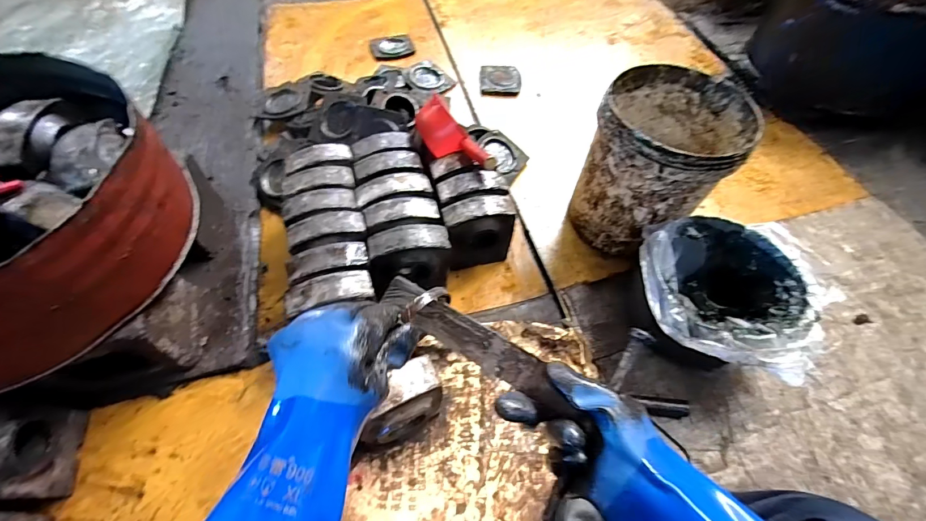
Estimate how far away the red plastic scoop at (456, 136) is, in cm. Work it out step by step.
Opposite edges: (430, 97), (494, 169)
Real size ≈ 21.9 cm
Size in the image = √((494 − 430)² + (169 − 97)²) = 96 px
Focal length ≈ 400 px
Distance from the camera = focal length × real size / size in the image = 400 × 21.9 / 96 = 91.2 cm
